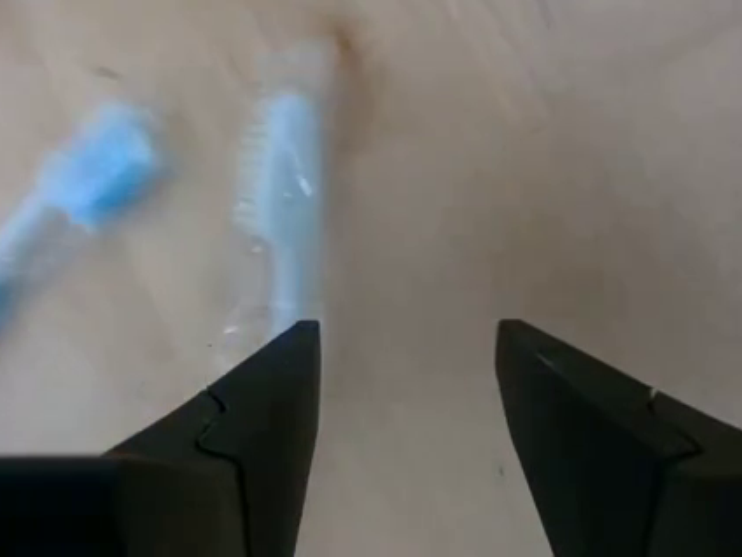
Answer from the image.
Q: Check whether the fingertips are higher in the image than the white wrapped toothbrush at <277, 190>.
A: No.
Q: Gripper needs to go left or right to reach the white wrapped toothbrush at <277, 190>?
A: Looks like left.
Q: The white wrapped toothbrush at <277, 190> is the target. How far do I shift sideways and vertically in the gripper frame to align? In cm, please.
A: Move 2.8 cm to the left and 2.2 cm up.
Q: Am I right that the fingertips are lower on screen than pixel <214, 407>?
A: No.
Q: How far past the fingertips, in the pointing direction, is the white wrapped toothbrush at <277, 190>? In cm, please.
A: Approx. 3.0 cm.
